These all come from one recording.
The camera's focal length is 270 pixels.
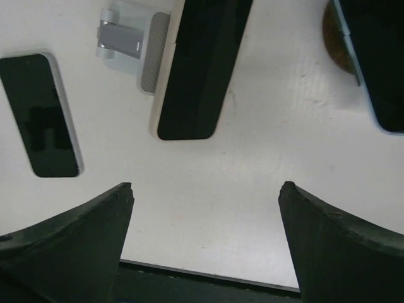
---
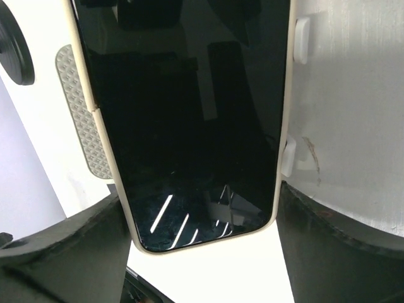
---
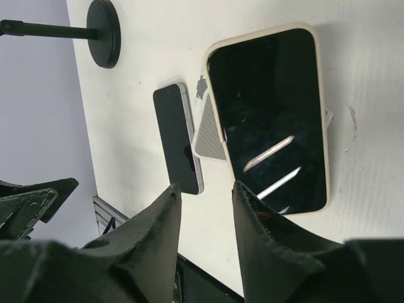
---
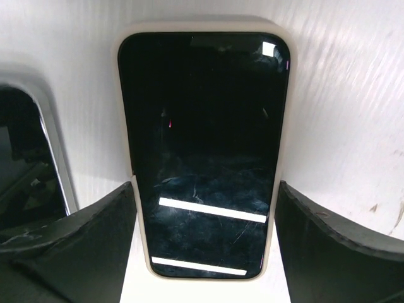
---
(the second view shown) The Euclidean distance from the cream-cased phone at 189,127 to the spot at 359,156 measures 7 centimeters.
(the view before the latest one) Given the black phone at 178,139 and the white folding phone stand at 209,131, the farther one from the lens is the black phone.
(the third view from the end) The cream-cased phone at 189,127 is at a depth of 11 centimeters.
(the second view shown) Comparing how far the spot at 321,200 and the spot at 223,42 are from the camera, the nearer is the spot at 223,42.
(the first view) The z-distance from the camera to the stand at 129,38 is 24 centimeters.
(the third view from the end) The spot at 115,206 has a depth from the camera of 11 centimeters.
